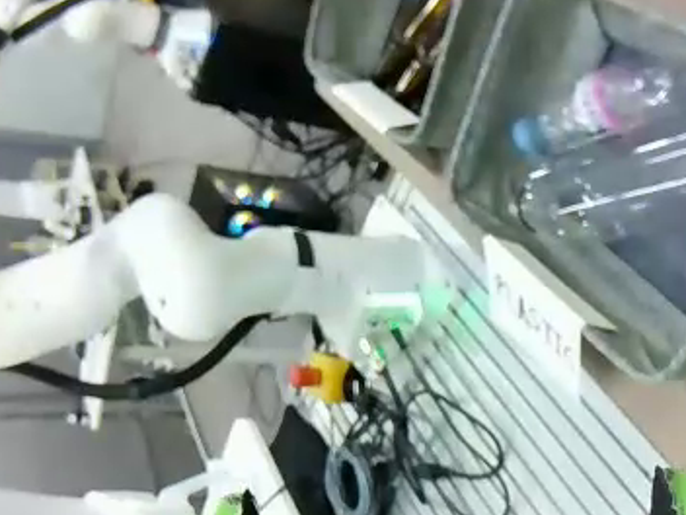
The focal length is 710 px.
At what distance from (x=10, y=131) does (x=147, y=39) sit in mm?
3294

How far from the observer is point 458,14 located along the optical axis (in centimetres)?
61.1

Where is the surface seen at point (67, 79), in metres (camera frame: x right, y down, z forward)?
(-1.947, -1.270, 4.698)

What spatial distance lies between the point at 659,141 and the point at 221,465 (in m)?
1.012

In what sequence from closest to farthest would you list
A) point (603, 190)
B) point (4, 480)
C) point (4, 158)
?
point (603, 190) → point (4, 480) → point (4, 158)

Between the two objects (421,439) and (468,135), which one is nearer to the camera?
(468,135)

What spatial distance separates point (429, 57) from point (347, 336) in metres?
0.399

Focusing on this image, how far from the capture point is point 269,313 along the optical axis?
0.884m

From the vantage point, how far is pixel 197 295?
0.788 metres

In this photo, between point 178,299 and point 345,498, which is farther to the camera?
point 345,498

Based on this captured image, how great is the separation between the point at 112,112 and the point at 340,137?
136.97 inches

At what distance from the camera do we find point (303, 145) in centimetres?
206.2

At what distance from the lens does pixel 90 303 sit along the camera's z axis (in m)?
0.781

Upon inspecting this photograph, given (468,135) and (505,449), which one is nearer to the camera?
(468,135)

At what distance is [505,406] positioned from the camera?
83.7 cm

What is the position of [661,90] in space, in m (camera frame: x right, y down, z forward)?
(0.250, -0.139, 0.524)

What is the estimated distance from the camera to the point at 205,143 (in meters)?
3.398

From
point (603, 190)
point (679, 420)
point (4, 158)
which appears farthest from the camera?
point (4, 158)

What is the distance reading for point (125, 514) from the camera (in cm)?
119.8

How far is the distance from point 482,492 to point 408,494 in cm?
14.7

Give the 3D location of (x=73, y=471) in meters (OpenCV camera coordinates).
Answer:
(-1.341, 0.999, 3.226)

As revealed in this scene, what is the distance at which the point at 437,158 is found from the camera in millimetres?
699

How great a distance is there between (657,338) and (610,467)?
0.258 meters
